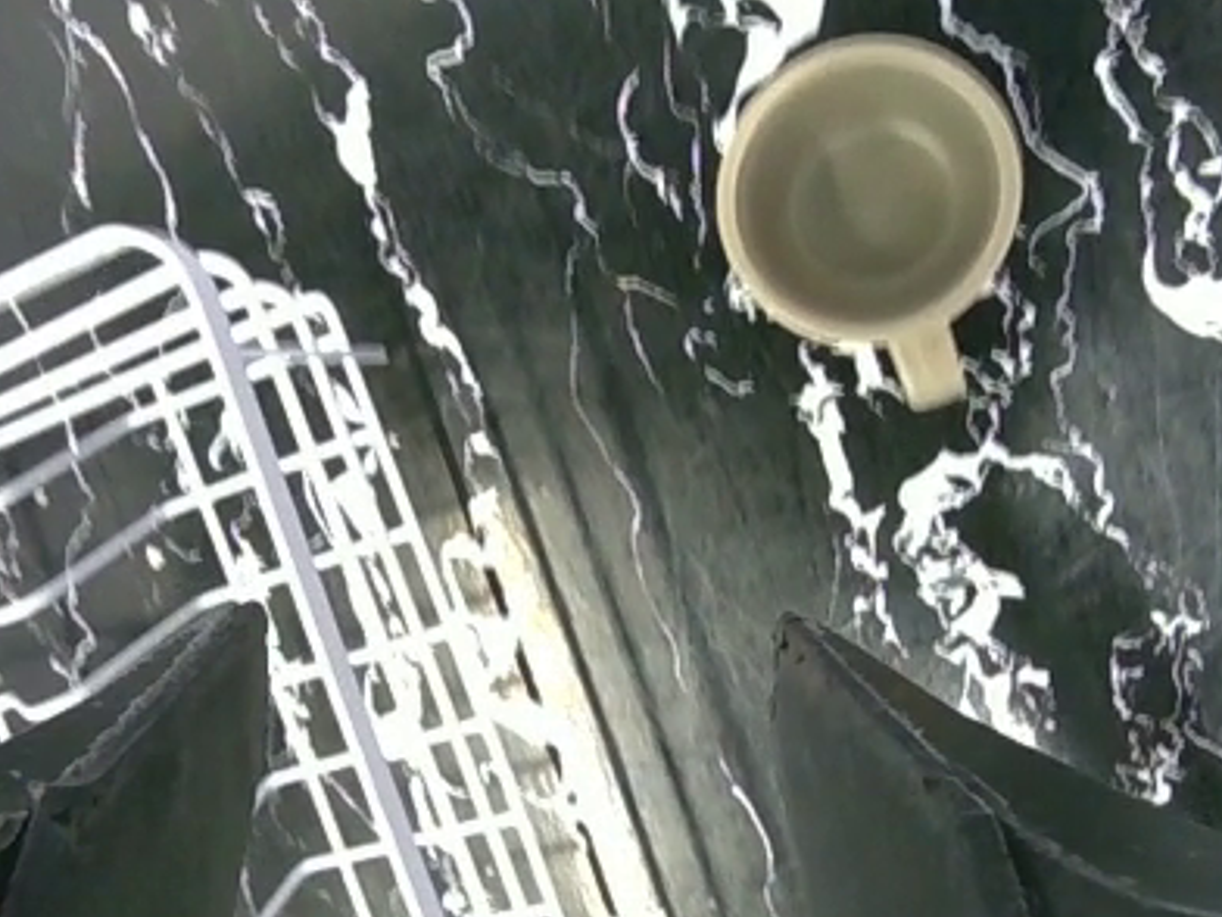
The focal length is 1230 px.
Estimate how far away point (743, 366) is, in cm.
34.1
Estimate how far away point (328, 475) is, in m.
0.387
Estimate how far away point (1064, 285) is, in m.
0.312
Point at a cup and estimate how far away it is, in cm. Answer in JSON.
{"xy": [871, 166], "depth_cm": 31.5}
